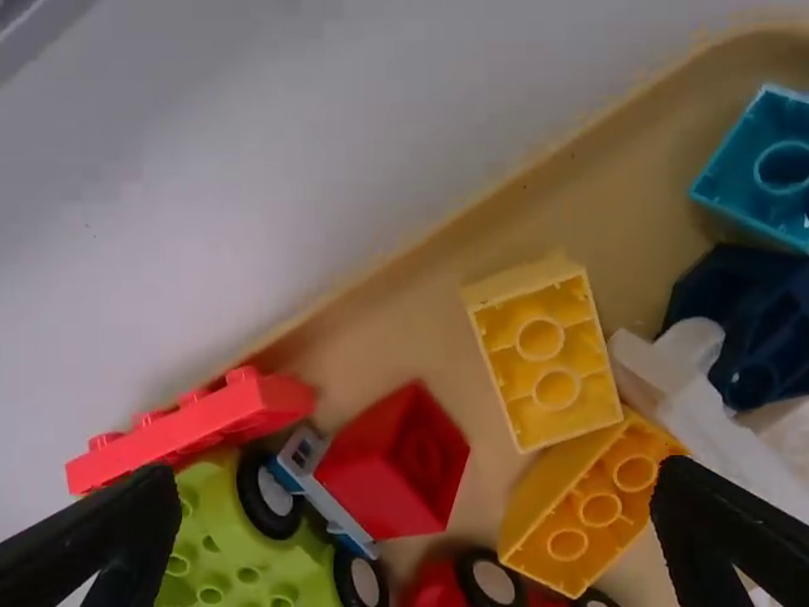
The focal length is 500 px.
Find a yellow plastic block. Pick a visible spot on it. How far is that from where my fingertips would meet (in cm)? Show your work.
Where the fingertips would meet: at (417, 487), depth: about 9.5 cm
Yellow plastic block: at (532, 312), depth: about 13.2 cm
Forward = object depth - fingertip depth = 13.2 - 9.5 = 3.7 cm
Right of the fingertips: about 3.1 cm
Down from the fingertips: about -3.3 cm
Straight-line distance = sqrt(forward^2 + right^2 + down^2) = sqrt(3.7^2 + 3.1^2 + (-3.3)^2) = 5.8 cm
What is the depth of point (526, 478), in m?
0.175
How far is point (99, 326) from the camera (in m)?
0.156
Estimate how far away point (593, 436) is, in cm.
15.0
